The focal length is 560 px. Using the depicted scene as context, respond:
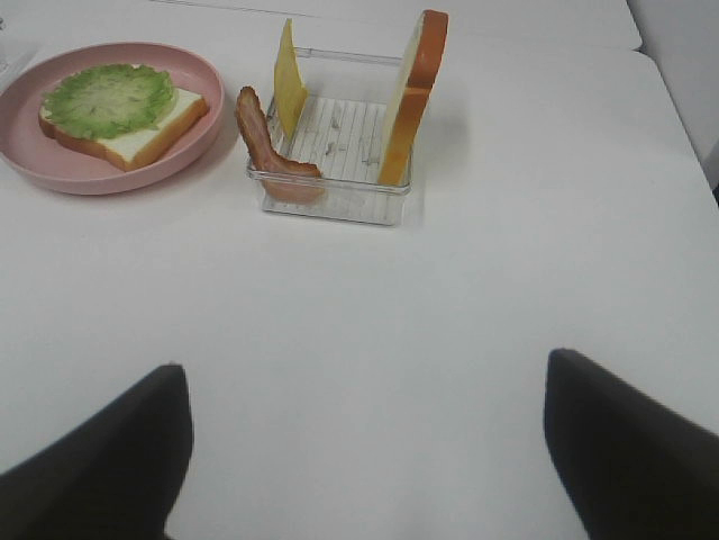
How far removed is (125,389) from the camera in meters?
0.370

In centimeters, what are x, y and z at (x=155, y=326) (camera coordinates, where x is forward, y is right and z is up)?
(40.3, -14.5, -5.5)

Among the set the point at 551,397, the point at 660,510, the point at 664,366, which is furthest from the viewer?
the point at 664,366

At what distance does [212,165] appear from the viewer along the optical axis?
1.687ft

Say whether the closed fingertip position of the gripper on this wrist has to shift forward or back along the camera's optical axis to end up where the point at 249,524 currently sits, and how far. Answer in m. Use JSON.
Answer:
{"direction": "forward", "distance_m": 0.202}

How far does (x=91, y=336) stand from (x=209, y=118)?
0.242 meters

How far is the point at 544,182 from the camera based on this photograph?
0.518m

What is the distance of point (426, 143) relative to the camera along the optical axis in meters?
0.547

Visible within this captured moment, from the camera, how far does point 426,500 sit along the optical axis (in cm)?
33.4

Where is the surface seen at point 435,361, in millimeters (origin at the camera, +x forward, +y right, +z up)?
(393, 53, -78)

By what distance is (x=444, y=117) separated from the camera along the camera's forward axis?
1.884ft

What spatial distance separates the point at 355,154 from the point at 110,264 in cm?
23.5

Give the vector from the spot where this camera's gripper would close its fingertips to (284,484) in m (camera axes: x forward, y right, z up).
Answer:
(0.216, -0.045, -0.108)

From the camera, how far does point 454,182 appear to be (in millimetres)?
513

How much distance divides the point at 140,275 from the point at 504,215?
0.303 meters

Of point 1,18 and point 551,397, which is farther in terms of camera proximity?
point 1,18

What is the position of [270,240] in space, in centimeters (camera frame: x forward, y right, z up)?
(46.0, -7.3, 0.8)

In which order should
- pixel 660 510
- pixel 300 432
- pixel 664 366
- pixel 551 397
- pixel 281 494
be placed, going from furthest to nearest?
pixel 664 366, pixel 300 432, pixel 281 494, pixel 551 397, pixel 660 510

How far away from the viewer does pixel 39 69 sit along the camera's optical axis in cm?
55.1

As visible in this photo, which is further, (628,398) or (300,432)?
(300,432)

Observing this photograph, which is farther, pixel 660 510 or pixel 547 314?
pixel 547 314

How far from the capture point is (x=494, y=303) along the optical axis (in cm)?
42.9

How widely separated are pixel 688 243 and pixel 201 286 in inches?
15.73

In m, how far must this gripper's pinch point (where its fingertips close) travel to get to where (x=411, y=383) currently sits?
0.271

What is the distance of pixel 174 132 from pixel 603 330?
0.401 meters

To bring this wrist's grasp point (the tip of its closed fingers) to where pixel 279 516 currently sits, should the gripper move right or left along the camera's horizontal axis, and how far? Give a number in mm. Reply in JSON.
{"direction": "left", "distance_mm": 46}

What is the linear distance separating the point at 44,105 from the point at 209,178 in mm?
168
